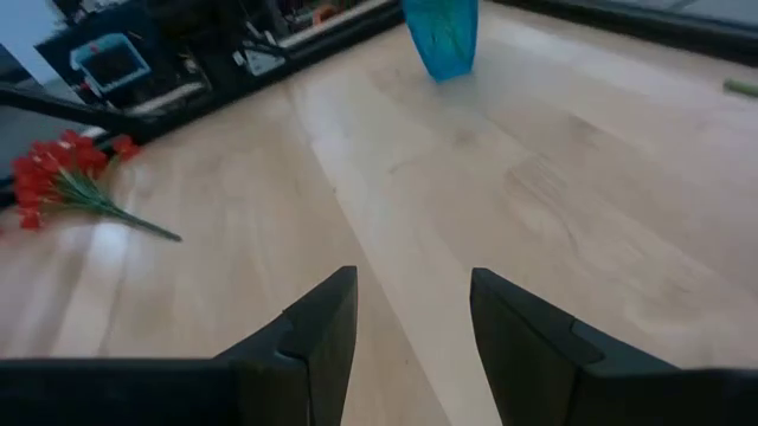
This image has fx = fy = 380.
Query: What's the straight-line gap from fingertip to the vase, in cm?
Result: Approximately 31.1 centimetres
